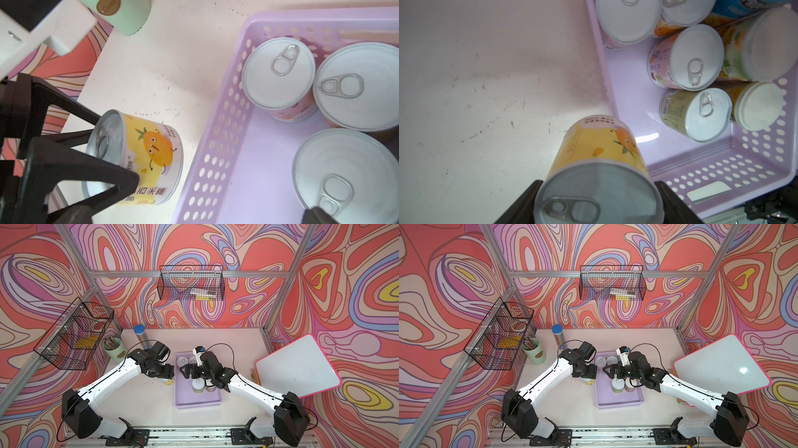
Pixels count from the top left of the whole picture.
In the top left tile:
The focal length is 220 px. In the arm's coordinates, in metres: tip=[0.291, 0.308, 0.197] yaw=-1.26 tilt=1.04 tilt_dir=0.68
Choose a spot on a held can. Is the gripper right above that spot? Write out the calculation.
Held can: at (141, 159)
Spot straight below the gripper: (290, 217)
Gap right in the picture: about -0.084 m
Gap up in the picture: about 0.041 m
Picture right, in the arm's axes = (cos(yaw), sin(yaw)) = (cos(-1.26), sin(-1.26)) = (0.306, -0.952)
Picture up, in the arm's axes = (-sin(yaw), cos(yaw)) = (0.952, 0.306)
Move = gap right * picture right + gap up * picture up = -0.084 * (0.306, -0.952) + 0.041 * (0.952, 0.306) = (0.013, 0.093) m
Target = tip + move = (0.291, 0.308) + (0.013, 0.093) = (0.304, 0.401) m
Distance to move = sqrt(0.013^2 + 0.093^2) = 0.094 m
Lined up (within 0.02 m)? 0.094 >= 0.02, so no
